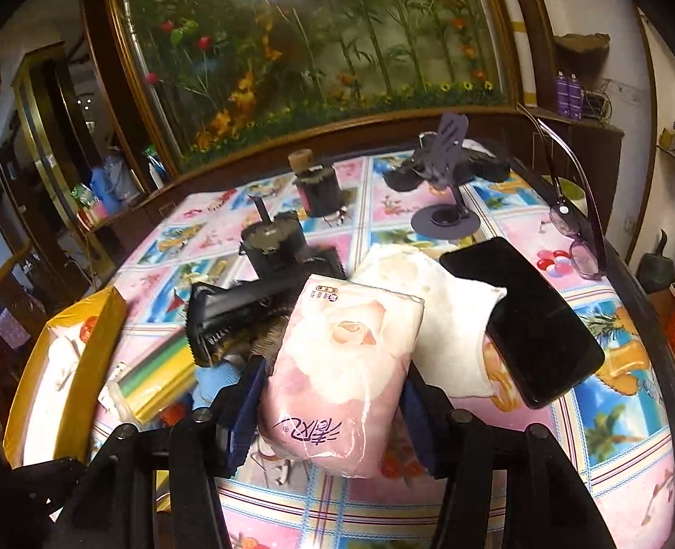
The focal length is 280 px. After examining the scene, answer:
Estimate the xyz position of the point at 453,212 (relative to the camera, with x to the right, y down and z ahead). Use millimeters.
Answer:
(138, -76, 308)

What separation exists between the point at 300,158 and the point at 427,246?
20.1 cm

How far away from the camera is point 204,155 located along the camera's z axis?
1295 mm

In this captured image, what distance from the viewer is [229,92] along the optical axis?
42.45 inches

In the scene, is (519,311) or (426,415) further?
(519,311)

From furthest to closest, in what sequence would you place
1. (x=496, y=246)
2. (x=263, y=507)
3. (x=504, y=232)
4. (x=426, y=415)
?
(x=504, y=232)
(x=496, y=246)
(x=263, y=507)
(x=426, y=415)

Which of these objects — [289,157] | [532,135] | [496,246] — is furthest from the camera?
[532,135]

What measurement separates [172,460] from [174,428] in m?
0.014

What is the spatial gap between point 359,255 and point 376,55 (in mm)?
1192

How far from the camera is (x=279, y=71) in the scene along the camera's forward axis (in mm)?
1021

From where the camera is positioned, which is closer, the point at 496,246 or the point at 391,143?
the point at 496,246

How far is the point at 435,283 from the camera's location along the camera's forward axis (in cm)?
19.7

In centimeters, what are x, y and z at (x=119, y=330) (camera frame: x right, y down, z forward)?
(-31.0, 7.6, 30.2)

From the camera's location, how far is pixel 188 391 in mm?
173

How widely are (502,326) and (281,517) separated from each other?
19.4 centimetres

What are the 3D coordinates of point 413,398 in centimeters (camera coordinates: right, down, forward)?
(2.7, 4.3, 8.9)

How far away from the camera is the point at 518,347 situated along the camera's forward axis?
0.514 feet

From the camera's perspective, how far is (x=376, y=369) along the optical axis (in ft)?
0.320

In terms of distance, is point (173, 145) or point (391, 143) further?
point (173, 145)

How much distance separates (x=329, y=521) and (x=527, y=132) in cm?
146.3

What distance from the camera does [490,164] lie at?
34.3cm

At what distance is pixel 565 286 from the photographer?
0.185m

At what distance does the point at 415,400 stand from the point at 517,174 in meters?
0.428
